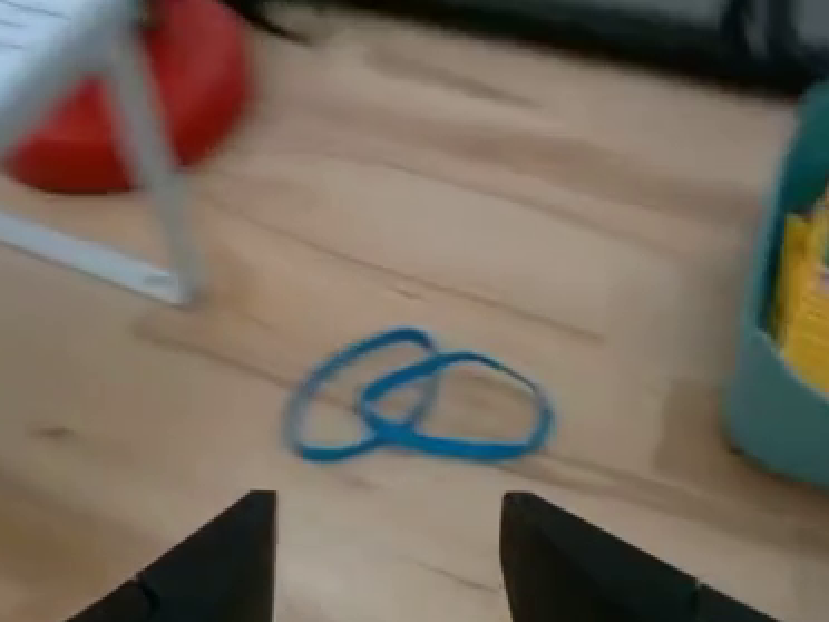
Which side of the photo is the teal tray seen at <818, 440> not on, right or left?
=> Left
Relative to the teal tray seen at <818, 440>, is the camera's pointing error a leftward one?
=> Yes
